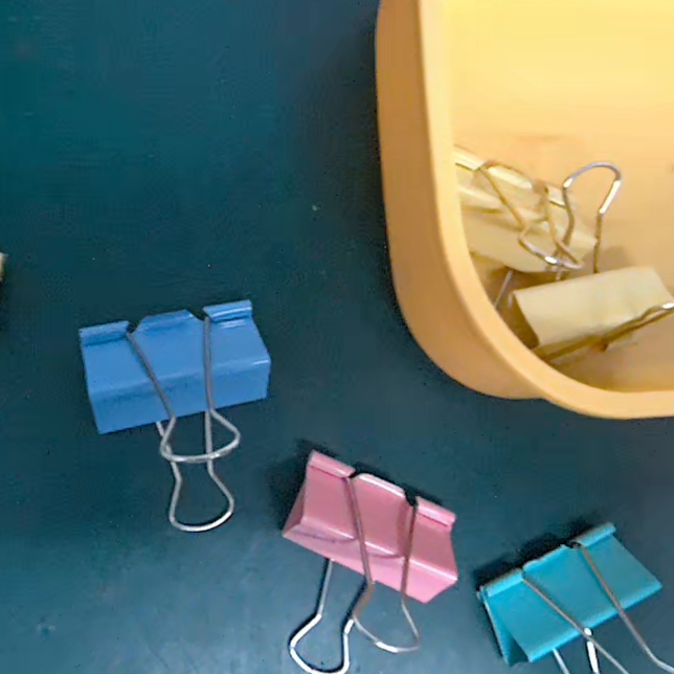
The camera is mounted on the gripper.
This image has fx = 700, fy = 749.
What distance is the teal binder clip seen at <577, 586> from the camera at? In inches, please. 9.1
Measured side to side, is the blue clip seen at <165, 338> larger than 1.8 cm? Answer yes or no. Yes.
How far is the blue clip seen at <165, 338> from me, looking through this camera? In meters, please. 0.204
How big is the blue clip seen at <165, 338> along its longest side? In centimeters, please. 5.1
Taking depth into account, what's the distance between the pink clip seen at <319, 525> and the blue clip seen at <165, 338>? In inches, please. 2.7
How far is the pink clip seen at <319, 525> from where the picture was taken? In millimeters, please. 204
